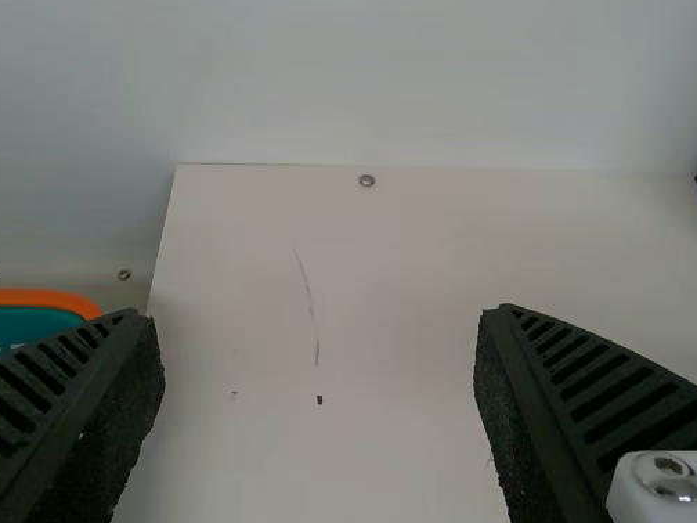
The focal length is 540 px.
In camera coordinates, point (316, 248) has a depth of 436 millimeters.
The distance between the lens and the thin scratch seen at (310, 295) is 411 millimeters.
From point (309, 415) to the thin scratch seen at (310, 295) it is 94 millimeters.
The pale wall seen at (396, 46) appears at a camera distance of 398 millimeters.
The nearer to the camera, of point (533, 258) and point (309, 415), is point (309, 415).
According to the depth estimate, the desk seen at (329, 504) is 326 millimeters from the camera.
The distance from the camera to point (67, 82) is 415 millimeters.
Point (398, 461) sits 342 millimeters from the camera.
